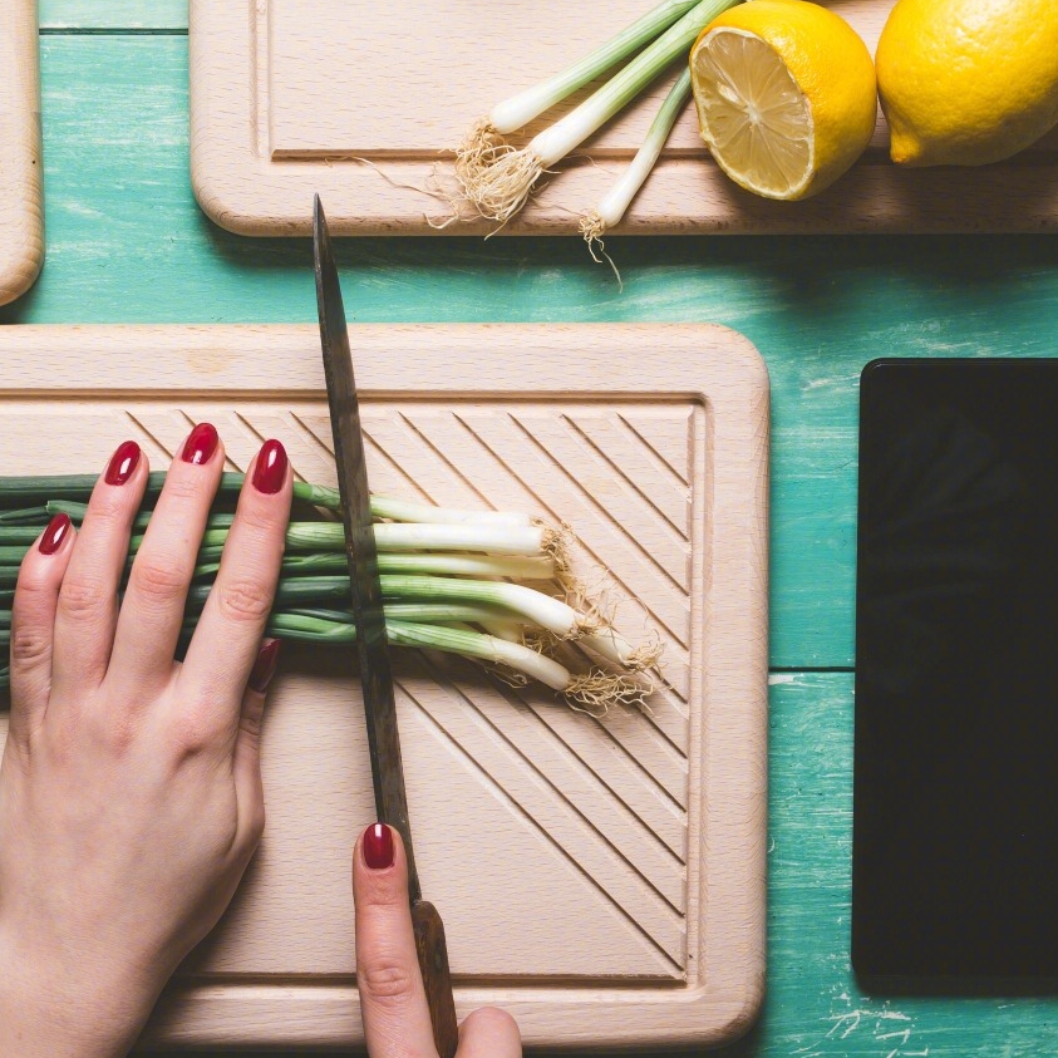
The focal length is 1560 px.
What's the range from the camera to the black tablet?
about 50.5 centimetres
